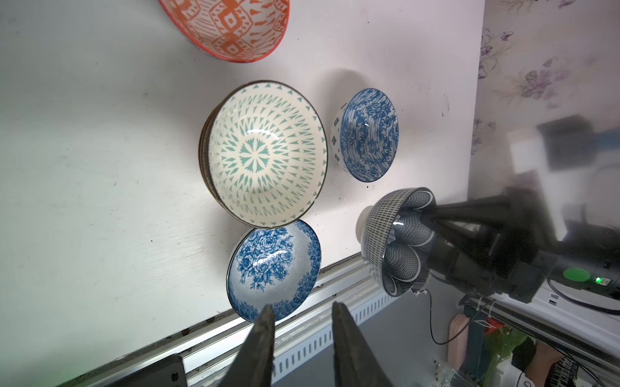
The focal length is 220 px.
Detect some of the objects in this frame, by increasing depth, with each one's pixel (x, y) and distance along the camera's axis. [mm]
- orange patterned bowl: [236, 31]; 229 mm
- green patterned bowl: [263, 157]; 234 mm
- blue floral bowl: [279, 267]; 298 mm
- blue white bowl: [364, 140]; 350 mm

